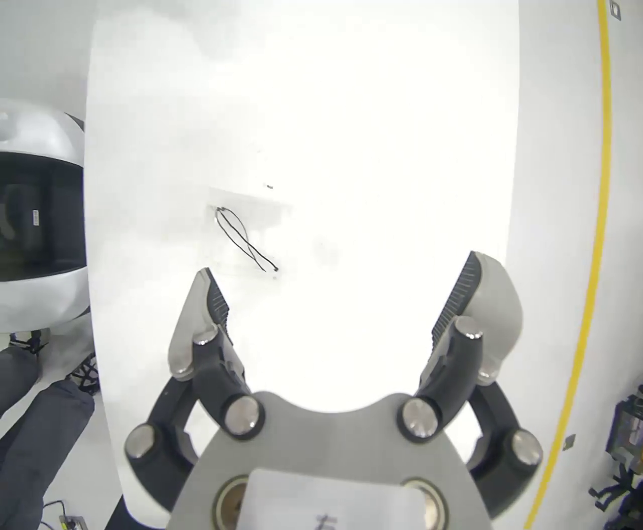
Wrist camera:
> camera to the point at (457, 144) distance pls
From the lens, the point at (457, 144) is about 36 centimetres away.
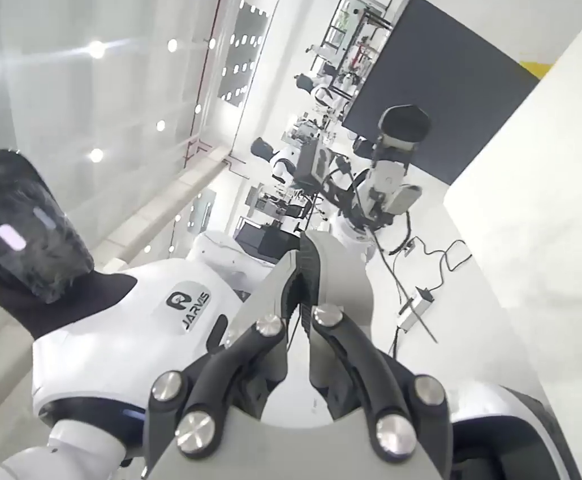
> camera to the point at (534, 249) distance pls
From the lens, the point at (534, 249) is about 43 centimetres away.
